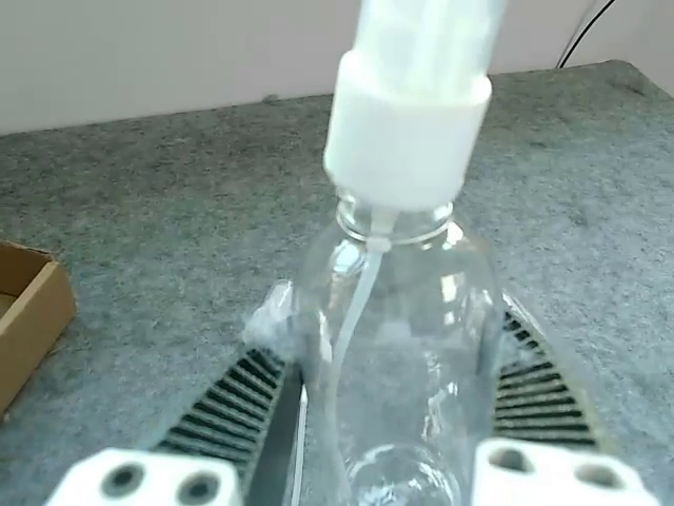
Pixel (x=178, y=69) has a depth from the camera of 15 in.
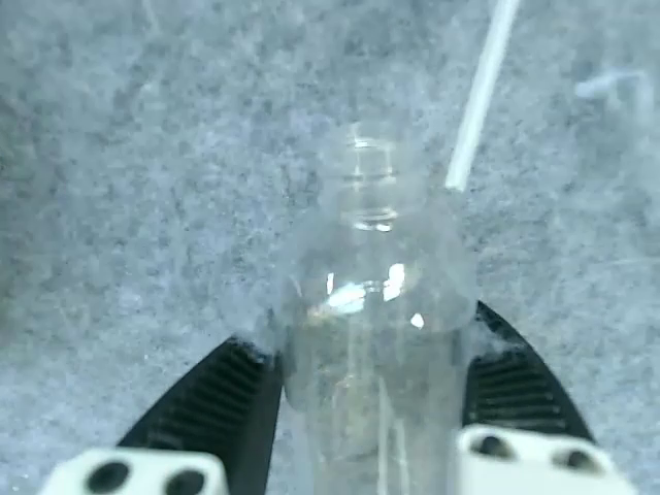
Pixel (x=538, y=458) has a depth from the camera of 3 in.
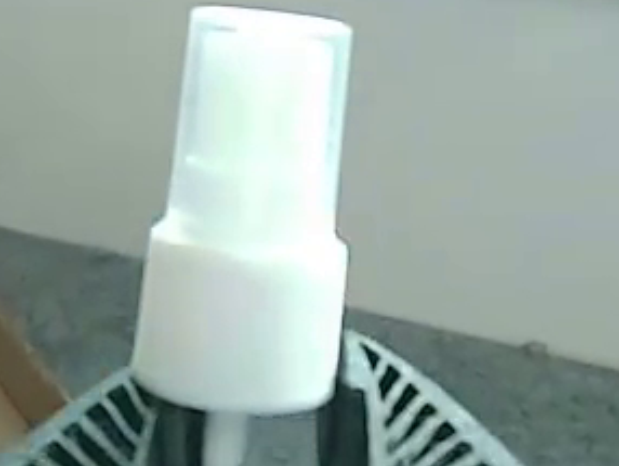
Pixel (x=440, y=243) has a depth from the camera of 21 in.
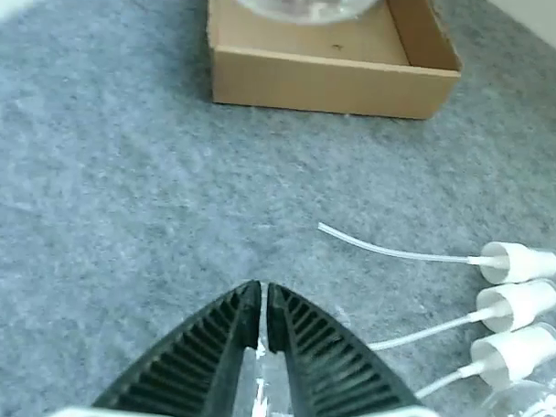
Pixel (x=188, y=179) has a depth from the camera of 9 in.
